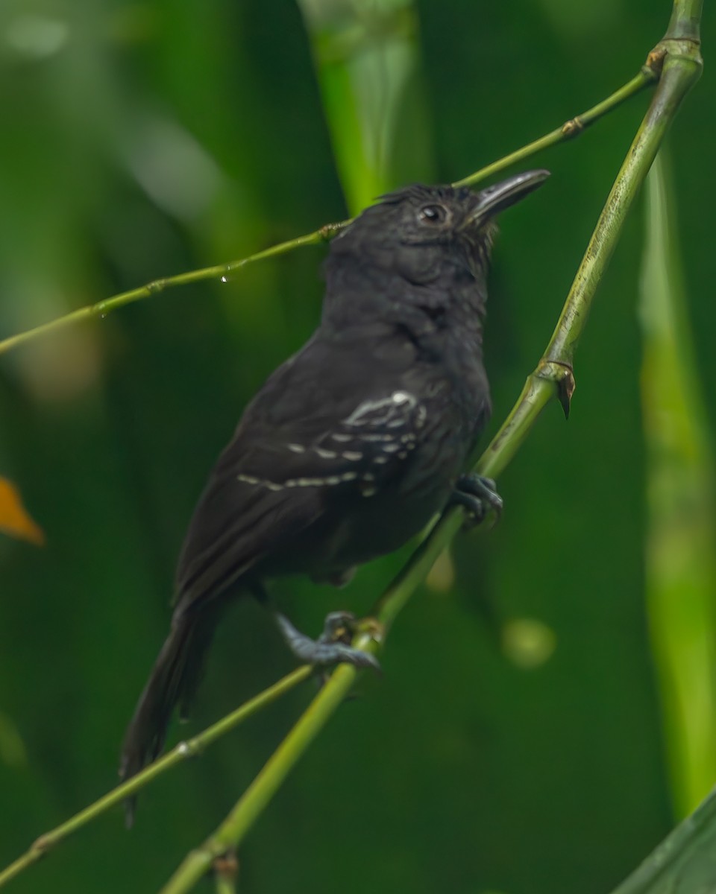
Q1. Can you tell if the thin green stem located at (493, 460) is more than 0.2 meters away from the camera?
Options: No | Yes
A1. Yes

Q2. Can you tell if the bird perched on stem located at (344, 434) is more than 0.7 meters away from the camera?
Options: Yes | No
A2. No

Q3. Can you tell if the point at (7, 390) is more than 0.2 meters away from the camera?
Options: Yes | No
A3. Yes

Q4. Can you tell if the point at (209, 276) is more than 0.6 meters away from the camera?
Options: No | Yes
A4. No

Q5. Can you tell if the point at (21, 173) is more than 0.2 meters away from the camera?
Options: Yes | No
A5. Yes

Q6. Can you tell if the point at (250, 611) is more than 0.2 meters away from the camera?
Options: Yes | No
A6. Yes

